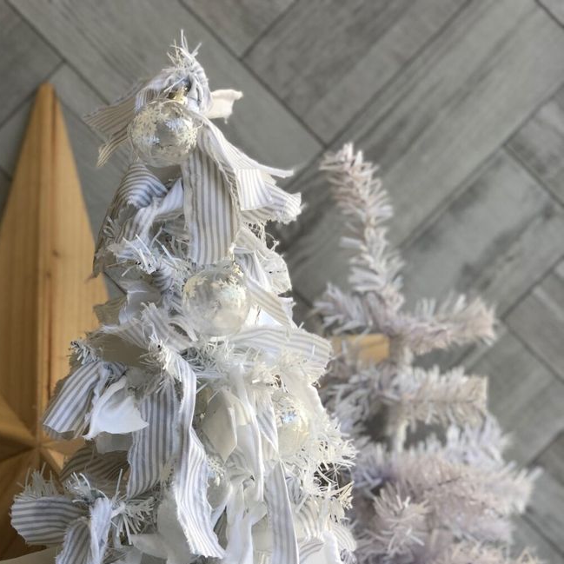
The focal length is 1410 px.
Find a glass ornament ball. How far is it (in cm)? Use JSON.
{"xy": [216, 301], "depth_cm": 83.7}
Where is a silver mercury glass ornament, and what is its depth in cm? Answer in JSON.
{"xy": [164, 131], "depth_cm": 84.7}
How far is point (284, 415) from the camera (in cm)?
86.0
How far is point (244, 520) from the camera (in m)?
0.857
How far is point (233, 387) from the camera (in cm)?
86.0
